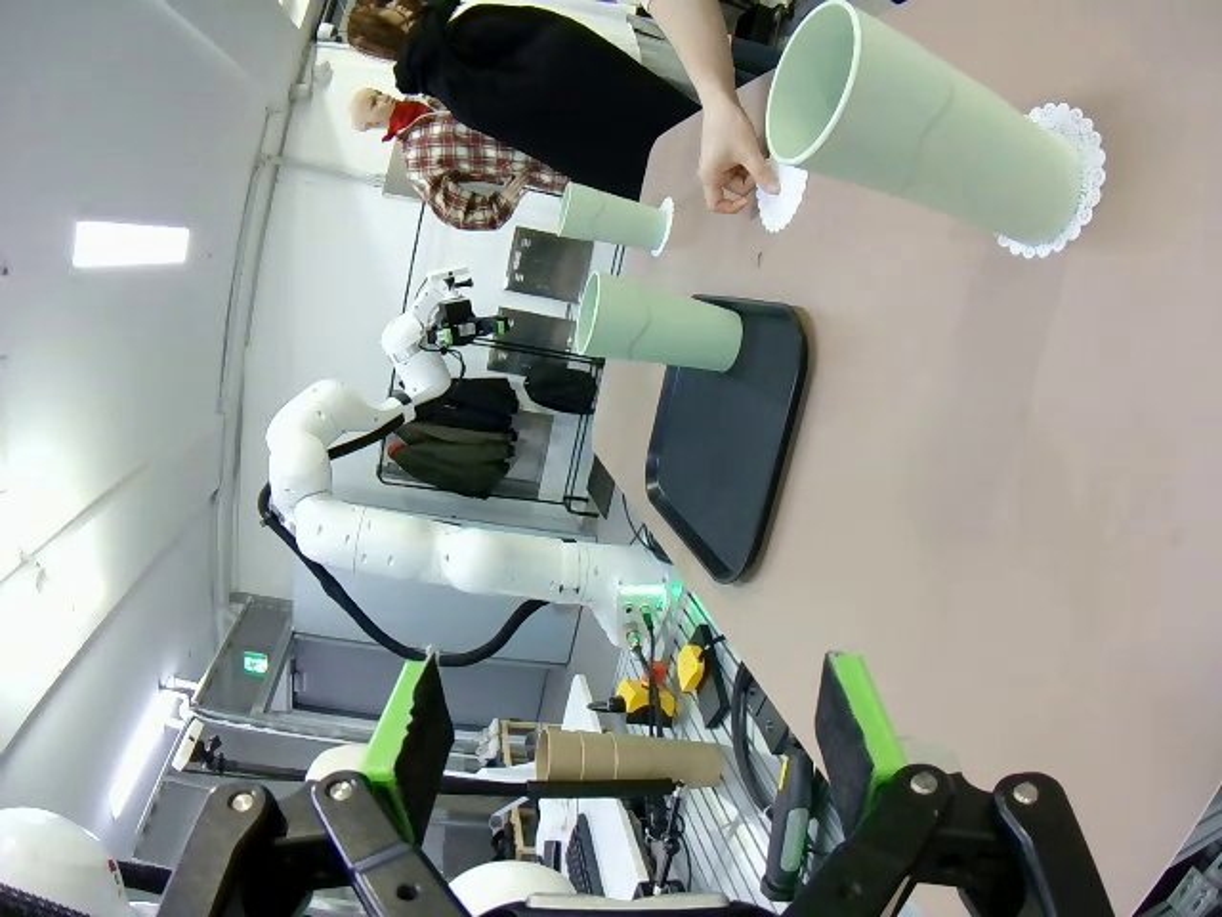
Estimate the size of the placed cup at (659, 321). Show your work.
True size ≈ 16.8 cm
Endpoints: (580, 312), (741, 332)
Size in pixels = sqrt((741 - 580)^2 + (332 - 312)^2) = 162 px
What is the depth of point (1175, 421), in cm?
23.2
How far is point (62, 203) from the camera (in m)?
1.841
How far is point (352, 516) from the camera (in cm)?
106.0
